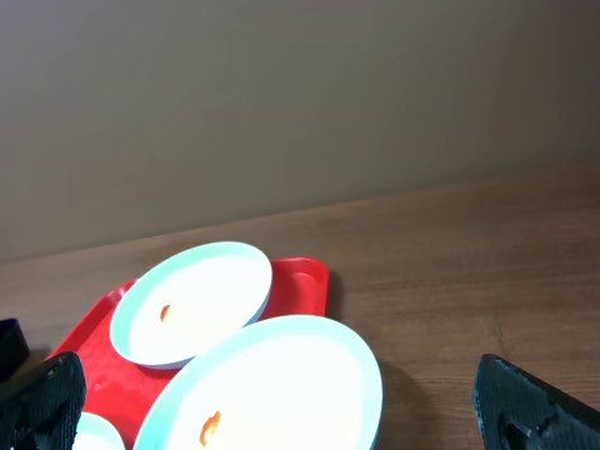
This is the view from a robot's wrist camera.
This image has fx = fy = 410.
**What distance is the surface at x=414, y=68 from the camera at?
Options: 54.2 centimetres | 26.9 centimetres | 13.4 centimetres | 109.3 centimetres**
54.2 centimetres

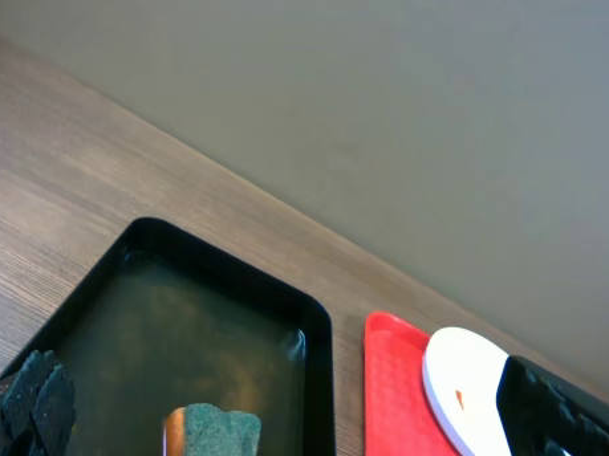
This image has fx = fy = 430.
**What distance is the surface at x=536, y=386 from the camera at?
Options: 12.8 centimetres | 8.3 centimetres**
8.3 centimetres

